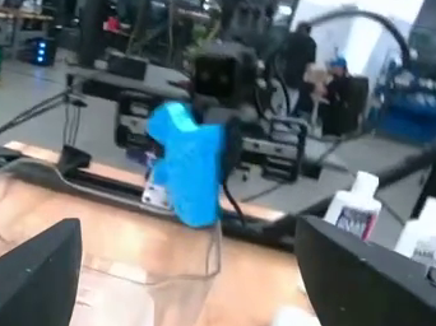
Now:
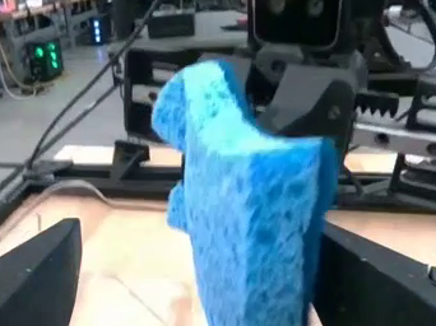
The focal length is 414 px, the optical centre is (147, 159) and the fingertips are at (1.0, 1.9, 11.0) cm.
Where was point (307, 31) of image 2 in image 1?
[219, 89]
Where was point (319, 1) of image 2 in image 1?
[225, 76]
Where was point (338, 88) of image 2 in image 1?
[233, 119]
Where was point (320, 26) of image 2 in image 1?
[225, 87]
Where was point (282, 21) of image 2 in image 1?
[207, 84]
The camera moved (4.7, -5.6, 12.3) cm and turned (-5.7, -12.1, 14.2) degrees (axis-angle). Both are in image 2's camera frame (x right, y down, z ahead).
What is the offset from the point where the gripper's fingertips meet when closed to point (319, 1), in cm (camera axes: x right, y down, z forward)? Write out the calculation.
In image 1: (225, 76)
Lens distortion: too large to triangulate
Depth by eye: about 19.3 cm
Right of the camera = (x - centre x) * depth / focal length = (319 - 147) * 19.3 / 414 = 8.0 cm
Down from the camera = (y - centre y) * depth / focal length = (1 - 159) * 19.3 / 414 = -7.4 cm
Offset = (right, down, depth) - fingertips = (8.0, -7.4, 19.3) - (1.0, 1.9, 11.0) = (7.0, -9.3, 8.3) cm
Would closing now pinch that exact spot? no
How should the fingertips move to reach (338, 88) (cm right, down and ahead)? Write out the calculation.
In image 1: (233, 119)
Lens distortion: small
Corrected for the turn = (233, 119) rotated by (5.7, 12.1, -14.2) degrees = (312, 40)
Shift in y = 40 - 88 = -48 px
Pixels from centre = 40 - 159 = -119 px
Depth = (focal length * move down - pixels from centre * move ahead) / shift = (414 * (-5.6) - (-119) * 12.3) / (-48) = (-2318.4 - (-1463.7)) / (-48) = -854.7 / (-48) = 17.8 cm
Right of the camera = (x - centre x) * depth / focal length = (338 - 147) * 17.8 / 414 = 8.2 cm
Down from the camera = (y - centre y) * depth / focal length = (88 - 159) * 17.8 / 414 = -3.1 cm
Offset = (right, down, depth) - fingertips = (8.2, -3.1, 17.8) - (1.0, 1.9, 11.0) = (7.2, -5.0, 6.8) cm
Would closing now pinch that exact spot? no
